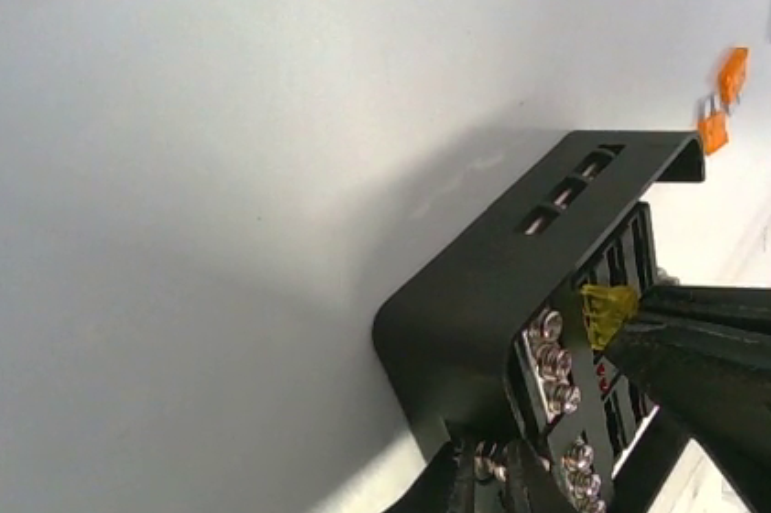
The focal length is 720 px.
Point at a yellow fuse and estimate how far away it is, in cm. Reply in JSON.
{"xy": [610, 306], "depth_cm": 15.4}
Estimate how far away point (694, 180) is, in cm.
17.7
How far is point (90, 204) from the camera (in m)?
0.095
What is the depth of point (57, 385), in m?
0.097
